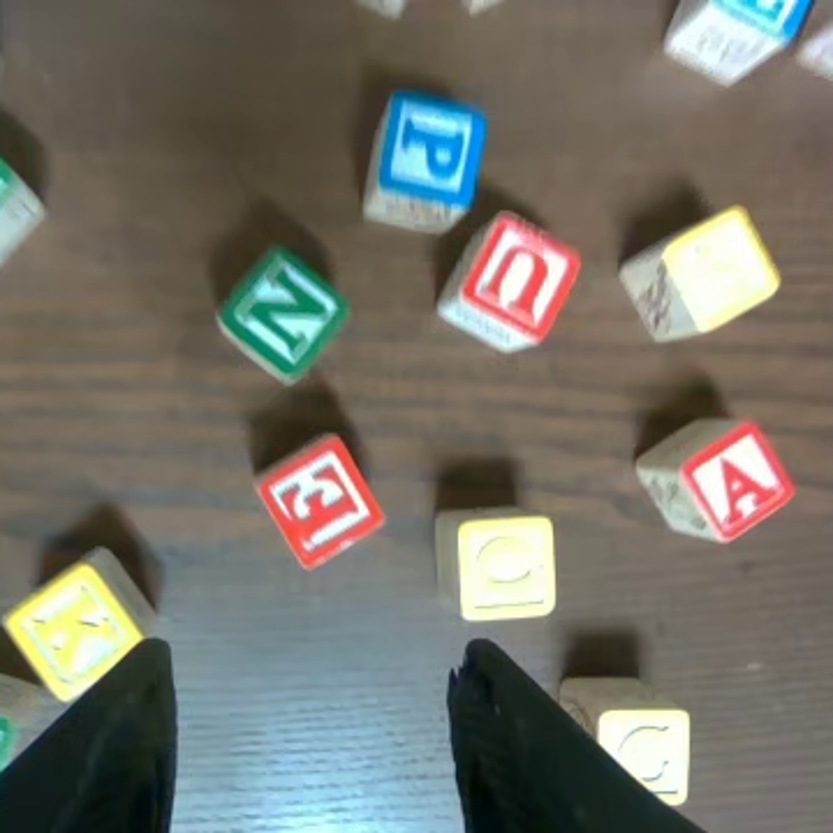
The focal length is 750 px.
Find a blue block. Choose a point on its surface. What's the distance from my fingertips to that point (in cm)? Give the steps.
Where the fingertips would meet: at (301, 683), depth: about 9.5 cm
Blue block: at (433, 128), depth: about 22.9 cm
Ahead = object depth - fingertip depth = 22.9 - 9.5 = 13.4 cm
Right of the fingertips: about 3.9 cm
Down from the fingertips: about -12.2 cm
Total distance = sqrt(ahead^2 + right^2 + down^2) = sqrt(13.4^2 + 3.9^2 + (-12.2)^2) = 18.5 cm
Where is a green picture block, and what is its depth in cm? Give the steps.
Location: (285, 313)
Opposite edges: (242, 282), (325, 349)
Span in pixels = sqrt((325 - 242)^2 + (349 - 282)^2) = 107 px
True span: about 3.2 cm
Distance from the camera = focal length * true span / span in pixels = 750 * 3.2 / 107 = 22.4 cm
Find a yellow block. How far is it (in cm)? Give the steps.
Location: (723, 269)
Opposite edges: (699, 228), (743, 311)
Span in pixels = sqrt((743 - 699)^2 + (311 - 228)^2) = 94 px
True span: about 3.0 cm
Distance from the camera = focal length * true span / span in pixels = 750 * 3.0 / 94 = 23.9 cm
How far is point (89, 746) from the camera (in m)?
0.066
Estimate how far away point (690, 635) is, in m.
0.266
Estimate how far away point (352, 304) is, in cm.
25.7
